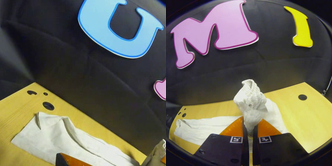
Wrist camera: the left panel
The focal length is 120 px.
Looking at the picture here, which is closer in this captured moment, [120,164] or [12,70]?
[120,164]

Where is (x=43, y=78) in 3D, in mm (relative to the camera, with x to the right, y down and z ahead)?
(-180, -26, 536)

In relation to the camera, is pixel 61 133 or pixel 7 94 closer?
pixel 61 133

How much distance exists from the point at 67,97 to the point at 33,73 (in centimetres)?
20.3

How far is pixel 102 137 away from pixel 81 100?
0.215 metres

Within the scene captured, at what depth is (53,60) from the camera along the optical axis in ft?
1.582

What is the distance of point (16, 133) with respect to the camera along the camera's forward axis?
25.0cm

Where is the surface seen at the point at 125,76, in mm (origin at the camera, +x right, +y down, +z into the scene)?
(172, -36, 455)

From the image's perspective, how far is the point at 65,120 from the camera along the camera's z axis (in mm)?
396

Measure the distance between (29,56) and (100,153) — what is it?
0.532 metres

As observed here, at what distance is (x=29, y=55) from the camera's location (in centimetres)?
48.3

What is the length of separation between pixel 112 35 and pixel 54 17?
21.7 cm

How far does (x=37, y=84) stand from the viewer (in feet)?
1.910

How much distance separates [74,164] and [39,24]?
0.494 m

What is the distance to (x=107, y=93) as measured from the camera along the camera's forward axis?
503 mm

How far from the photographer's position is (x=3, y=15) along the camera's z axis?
0.371 m

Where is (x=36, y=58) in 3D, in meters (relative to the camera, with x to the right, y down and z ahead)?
(-0.193, -0.126, 0.488)

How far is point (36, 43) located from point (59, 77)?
19.3cm

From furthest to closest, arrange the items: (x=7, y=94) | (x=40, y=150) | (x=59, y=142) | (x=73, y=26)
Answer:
(x=7, y=94) → (x=73, y=26) → (x=59, y=142) → (x=40, y=150)

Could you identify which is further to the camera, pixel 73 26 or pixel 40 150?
pixel 73 26

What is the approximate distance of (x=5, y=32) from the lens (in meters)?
0.407

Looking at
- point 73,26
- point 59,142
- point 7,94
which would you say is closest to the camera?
point 59,142

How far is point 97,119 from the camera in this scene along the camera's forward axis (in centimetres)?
57.7
